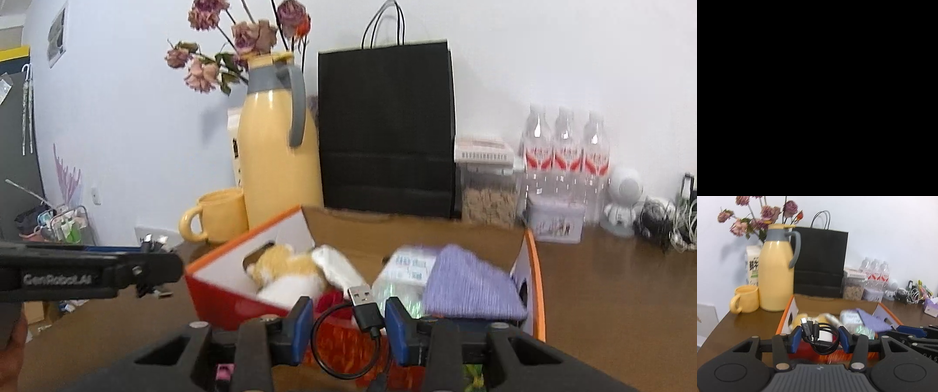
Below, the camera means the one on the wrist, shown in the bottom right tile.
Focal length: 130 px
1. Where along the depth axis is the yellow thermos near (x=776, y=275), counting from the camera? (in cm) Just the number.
41.7
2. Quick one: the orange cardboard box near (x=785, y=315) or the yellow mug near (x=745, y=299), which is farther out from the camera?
yellow mug
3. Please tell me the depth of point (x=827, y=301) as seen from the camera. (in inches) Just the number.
17.6
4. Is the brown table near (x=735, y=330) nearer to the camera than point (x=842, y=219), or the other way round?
brown table near (x=735, y=330)
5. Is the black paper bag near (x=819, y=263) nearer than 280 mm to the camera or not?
No.
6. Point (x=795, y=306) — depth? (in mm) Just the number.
434
